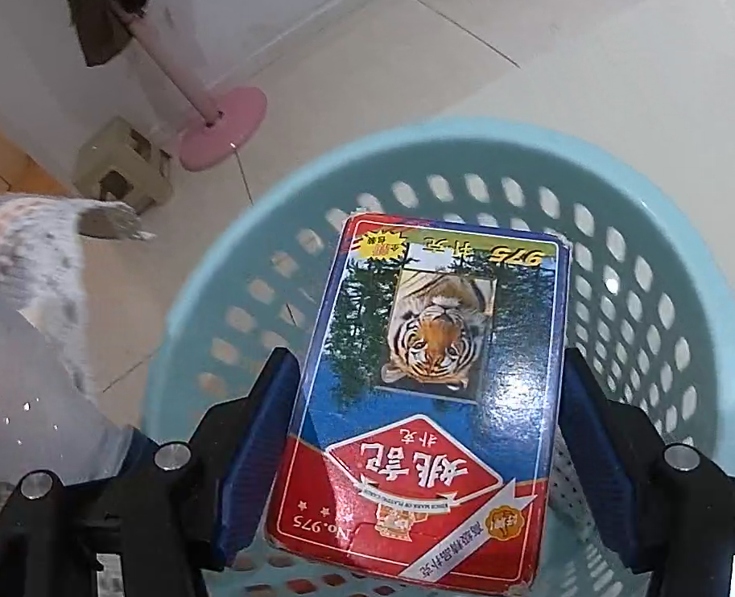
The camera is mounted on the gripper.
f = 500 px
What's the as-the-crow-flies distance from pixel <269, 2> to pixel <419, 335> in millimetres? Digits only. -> 1778
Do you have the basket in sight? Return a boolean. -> true
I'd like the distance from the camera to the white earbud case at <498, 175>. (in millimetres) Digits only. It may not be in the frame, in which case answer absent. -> absent
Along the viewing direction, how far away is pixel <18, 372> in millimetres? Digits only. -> 173
